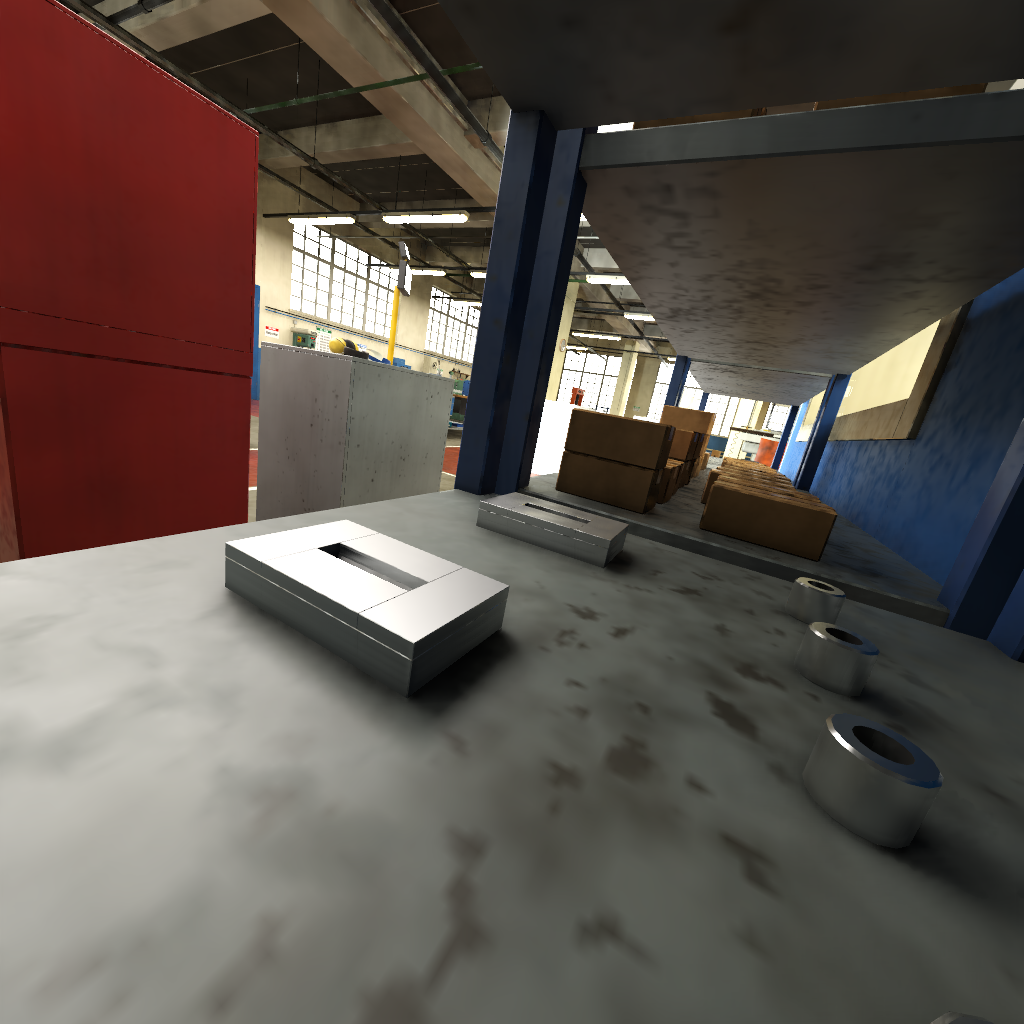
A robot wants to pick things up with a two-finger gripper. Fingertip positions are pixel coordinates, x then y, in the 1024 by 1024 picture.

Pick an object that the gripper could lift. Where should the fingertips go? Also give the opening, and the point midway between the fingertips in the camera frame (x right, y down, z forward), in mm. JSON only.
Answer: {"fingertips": [[769, 735], [977, 868]], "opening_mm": 48, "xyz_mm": [100, 81, 122]}

